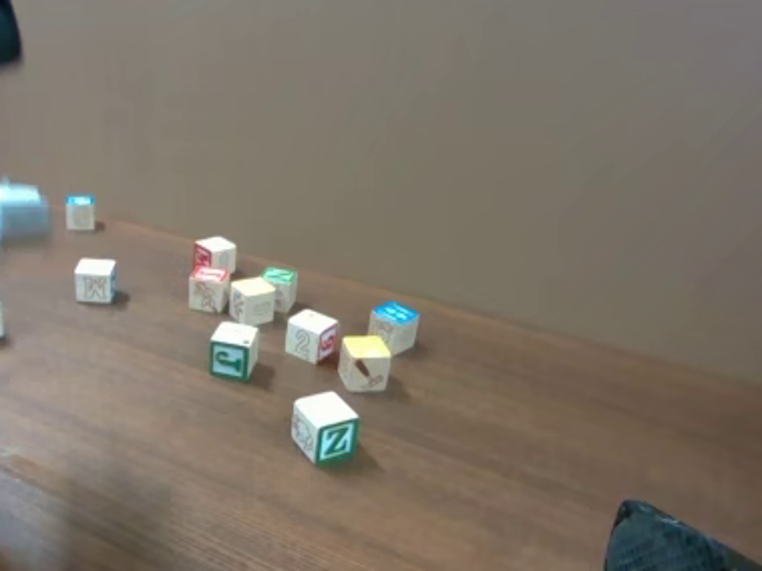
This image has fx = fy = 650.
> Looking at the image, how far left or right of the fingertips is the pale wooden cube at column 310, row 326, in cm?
Probably 1 centimeter to the right.
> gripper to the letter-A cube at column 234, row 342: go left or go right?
The answer is left.
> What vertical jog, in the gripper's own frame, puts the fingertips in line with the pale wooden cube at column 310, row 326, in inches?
You'd move 6 inches down.
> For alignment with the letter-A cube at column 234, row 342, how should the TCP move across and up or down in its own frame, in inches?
Move the gripper 2 inches left and 6 inches down.
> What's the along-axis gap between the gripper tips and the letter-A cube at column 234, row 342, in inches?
Approximately 13 inches.
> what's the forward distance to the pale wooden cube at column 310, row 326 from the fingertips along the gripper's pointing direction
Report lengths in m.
0.38 meters ahead.
